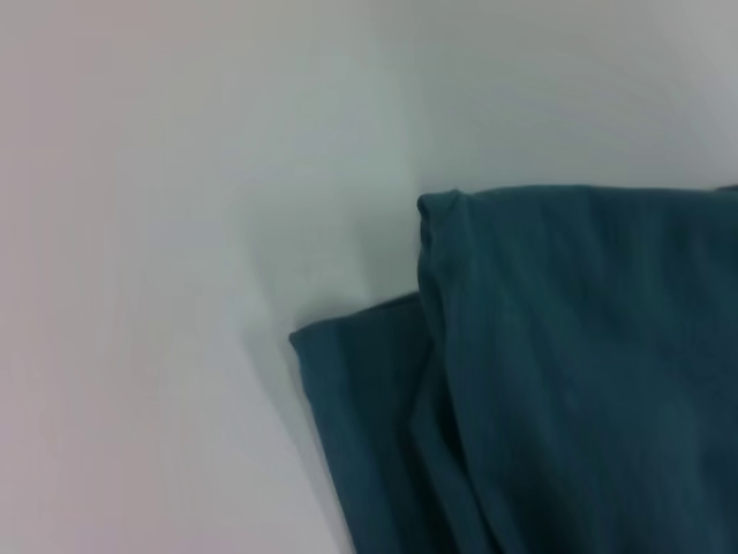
Comparing point <412, 46> and point <37, 343>, the more distant object is point <412, 46>.
The real-world distance between point <352, 298> and point <254, 464> is approximately 59 millimeters.
From the look of it, point <35, 338> is 201 millimeters from the camera.
Comparing point <183, 79> with point <23, 373>, the nearer to the camera is point <23, 373>.
The camera sees point <352, 298> at a depth of 222 millimeters.
The z-distance from the camera to point <254, 464> is 199 millimeters.
